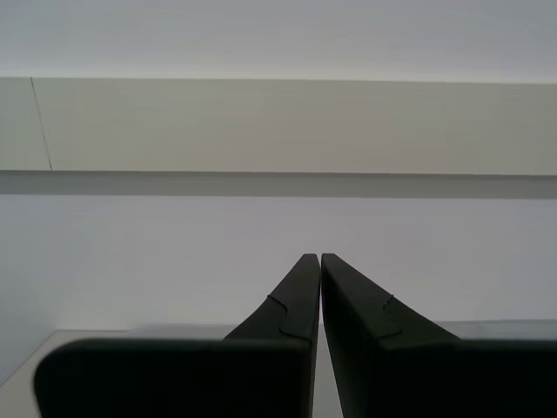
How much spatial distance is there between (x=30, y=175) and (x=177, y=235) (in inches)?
9.40

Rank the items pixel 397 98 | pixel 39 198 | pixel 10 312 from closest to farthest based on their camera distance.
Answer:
pixel 397 98 → pixel 39 198 → pixel 10 312

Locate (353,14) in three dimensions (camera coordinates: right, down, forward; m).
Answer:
(0.089, -0.261, 0.452)

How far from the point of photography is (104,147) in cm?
46.3

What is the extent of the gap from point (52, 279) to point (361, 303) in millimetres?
664

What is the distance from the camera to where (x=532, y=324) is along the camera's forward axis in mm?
604

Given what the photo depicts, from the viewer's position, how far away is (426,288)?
1.961 ft

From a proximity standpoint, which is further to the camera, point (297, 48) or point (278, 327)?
point (297, 48)

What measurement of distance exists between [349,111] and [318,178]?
4.65 inches

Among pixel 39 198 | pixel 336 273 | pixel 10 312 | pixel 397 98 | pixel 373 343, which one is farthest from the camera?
pixel 10 312

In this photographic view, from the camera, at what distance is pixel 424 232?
56.2 centimetres

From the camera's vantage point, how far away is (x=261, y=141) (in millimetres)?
463

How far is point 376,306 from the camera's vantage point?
69 mm

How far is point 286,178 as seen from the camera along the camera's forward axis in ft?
1.738

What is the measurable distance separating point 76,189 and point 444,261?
61.1 cm

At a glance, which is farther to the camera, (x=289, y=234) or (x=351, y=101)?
(x=289, y=234)

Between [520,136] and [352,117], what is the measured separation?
23.6 centimetres

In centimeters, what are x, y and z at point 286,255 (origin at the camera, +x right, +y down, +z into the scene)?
(0.1, 7.4, 57.3)

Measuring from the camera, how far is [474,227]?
561 millimetres

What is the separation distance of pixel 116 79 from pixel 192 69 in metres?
0.099

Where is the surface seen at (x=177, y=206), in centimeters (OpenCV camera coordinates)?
(-17.2, -0.7, 54.2)

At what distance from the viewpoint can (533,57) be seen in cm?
47.1
